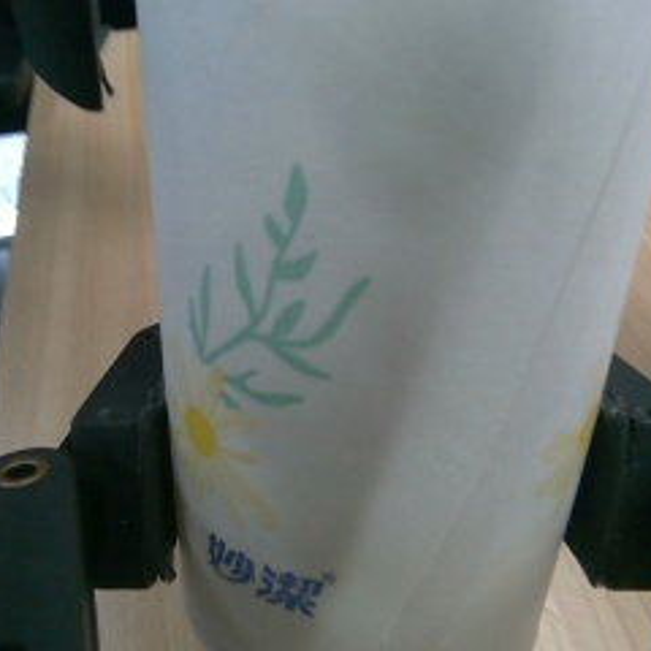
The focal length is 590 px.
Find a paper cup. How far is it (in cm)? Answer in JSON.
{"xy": [405, 145], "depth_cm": 4.7}
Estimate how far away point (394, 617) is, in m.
0.067
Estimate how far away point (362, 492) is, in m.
0.061
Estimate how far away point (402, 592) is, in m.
0.066
